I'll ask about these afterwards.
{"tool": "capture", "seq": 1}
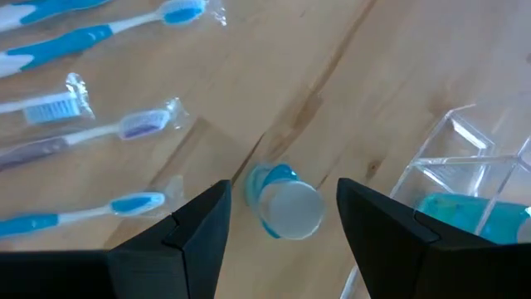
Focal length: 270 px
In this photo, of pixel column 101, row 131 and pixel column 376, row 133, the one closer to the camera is pixel column 101, row 131.
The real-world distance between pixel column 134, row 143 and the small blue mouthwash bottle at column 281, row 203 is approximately 5 inches.
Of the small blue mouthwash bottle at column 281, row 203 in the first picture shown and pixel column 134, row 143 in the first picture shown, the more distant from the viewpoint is pixel column 134, row 143 in the first picture shown.
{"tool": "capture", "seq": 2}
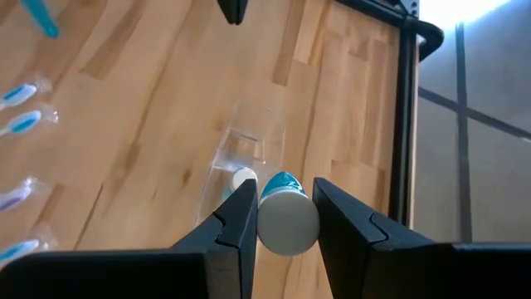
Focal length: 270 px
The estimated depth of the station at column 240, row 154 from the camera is 14 inches.
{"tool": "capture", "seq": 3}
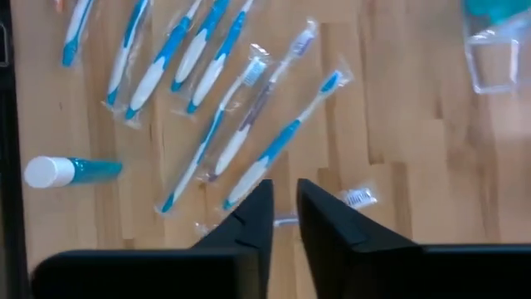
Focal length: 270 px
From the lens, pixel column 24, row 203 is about 11 inches away.
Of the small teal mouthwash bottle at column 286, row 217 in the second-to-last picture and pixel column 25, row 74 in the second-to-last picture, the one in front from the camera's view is the small teal mouthwash bottle at column 286, row 217 in the second-to-last picture.
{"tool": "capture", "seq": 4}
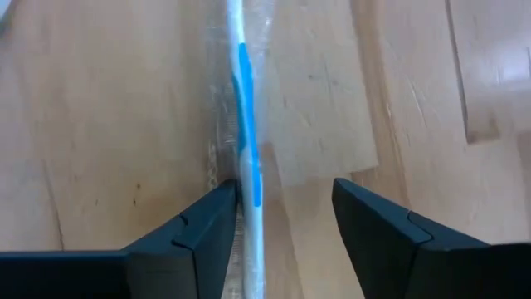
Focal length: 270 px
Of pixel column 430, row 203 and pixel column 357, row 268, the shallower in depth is pixel column 357, row 268.
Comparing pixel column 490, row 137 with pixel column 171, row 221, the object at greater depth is pixel column 490, row 137.
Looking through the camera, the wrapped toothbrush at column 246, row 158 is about 4 inches away.
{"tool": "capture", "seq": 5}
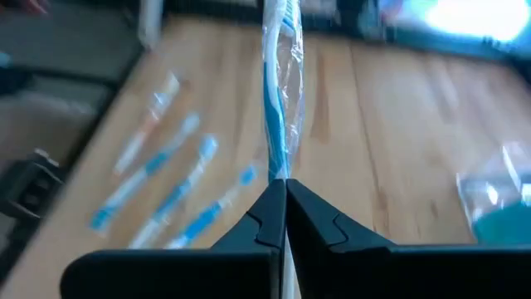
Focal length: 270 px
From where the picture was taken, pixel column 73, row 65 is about 17 inches away.
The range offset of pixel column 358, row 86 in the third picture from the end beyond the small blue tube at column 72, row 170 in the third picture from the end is 3 inches.
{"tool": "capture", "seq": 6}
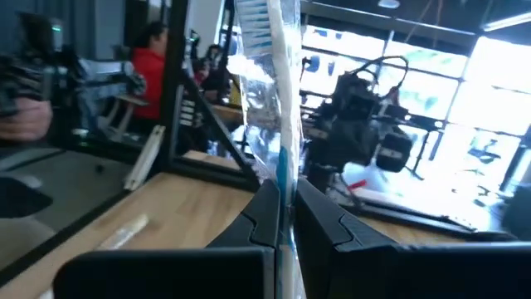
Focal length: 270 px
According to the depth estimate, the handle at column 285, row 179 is 4 inches from the camera.
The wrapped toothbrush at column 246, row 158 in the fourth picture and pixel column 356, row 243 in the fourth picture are 2 inches apart.
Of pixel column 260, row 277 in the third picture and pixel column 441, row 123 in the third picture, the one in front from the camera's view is pixel column 260, row 277 in the third picture.
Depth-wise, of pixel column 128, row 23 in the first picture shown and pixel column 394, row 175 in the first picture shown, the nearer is pixel column 128, row 23 in the first picture shown.
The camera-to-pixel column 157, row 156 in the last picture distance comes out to 23 inches.
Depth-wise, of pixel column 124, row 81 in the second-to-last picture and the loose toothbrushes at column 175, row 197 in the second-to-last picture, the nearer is the loose toothbrushes at column 175, row 197 in the second-to-last picture.
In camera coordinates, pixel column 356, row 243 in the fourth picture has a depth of 3 inches.
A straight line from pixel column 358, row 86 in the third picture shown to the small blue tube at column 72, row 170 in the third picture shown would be 11 inches long.
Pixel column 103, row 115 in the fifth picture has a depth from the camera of 15 inches.
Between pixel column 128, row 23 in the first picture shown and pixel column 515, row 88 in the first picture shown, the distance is 13 inches.
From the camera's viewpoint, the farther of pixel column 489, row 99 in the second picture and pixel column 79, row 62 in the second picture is pixel column 489, row 99 in the second picture.
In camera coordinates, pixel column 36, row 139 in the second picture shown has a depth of 11 inches.
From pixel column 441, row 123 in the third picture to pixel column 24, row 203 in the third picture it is 18 inches.
